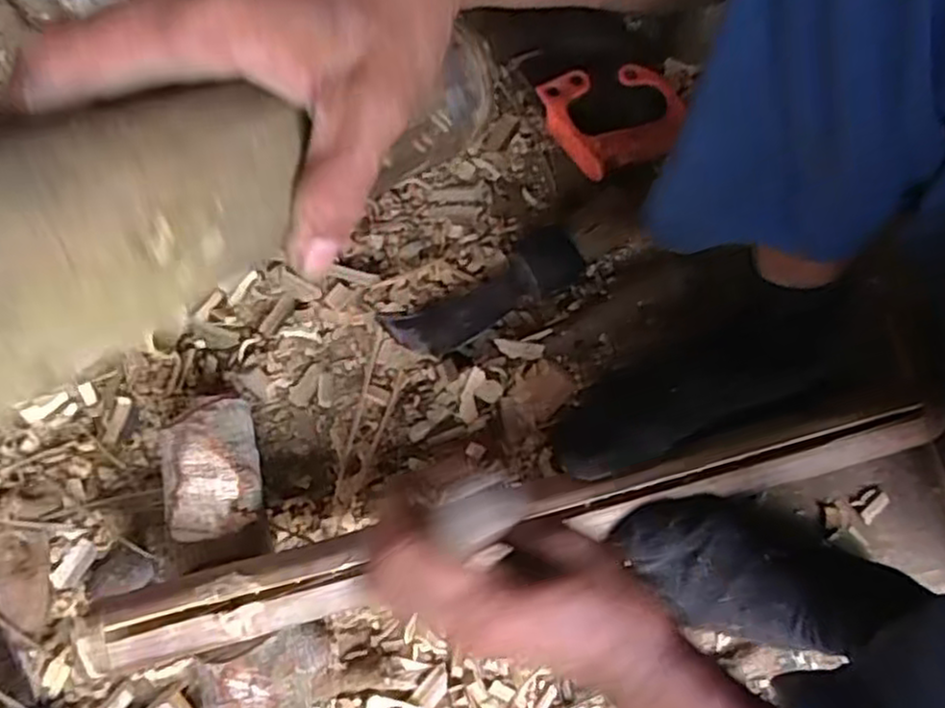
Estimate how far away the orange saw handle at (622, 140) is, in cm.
69.2
